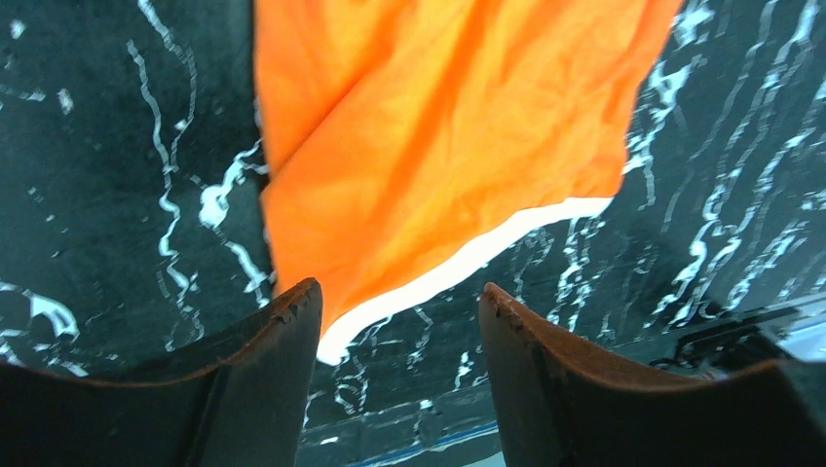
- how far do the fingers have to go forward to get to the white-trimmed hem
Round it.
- 9 cm more.
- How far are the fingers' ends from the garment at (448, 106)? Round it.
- About 8 cm.
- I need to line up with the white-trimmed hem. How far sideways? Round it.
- It's 8 cm right.
